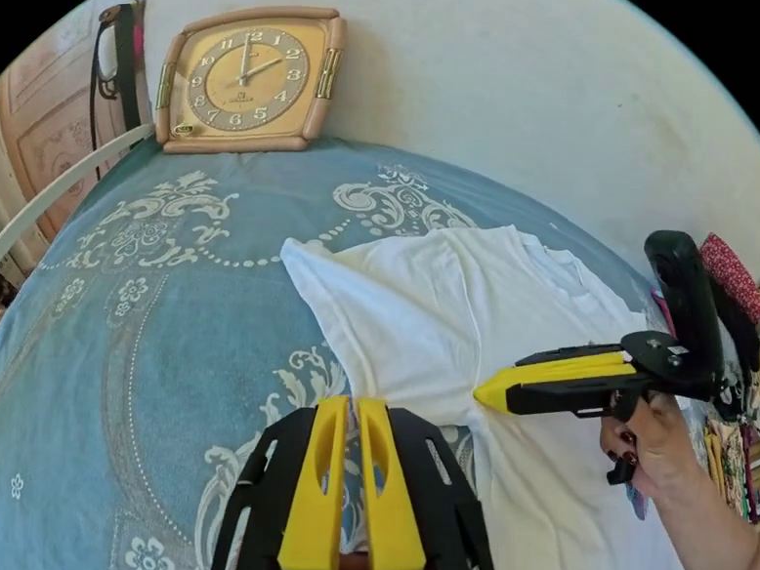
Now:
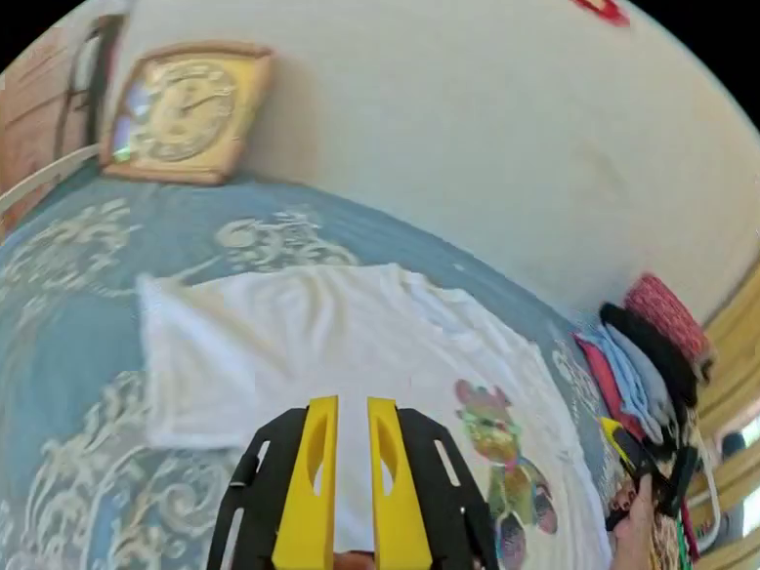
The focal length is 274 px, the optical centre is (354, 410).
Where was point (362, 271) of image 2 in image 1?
[487, 234]
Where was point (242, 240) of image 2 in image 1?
[364, 203]
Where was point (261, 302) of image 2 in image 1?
[417, 266]
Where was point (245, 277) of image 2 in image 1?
[390, 241]
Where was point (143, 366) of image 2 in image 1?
[320, 342]
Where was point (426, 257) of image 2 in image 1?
[526, 216]
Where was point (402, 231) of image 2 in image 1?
[496, 190]
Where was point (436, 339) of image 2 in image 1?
[564, 302]
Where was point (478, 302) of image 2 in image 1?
[581, 262]
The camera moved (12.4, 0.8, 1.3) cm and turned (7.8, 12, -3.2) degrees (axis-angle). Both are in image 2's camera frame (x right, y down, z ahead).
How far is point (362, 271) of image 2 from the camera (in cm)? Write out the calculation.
Match in image 1: (487, 234)
Lens distortion: too large to triangulate
Estimated depth ≈ 38.7 cm
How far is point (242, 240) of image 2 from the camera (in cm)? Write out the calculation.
Match in image 1: (364, 203)
Lens distortion: too large to triangulate
Estimated depth ≈ 34.7 cm
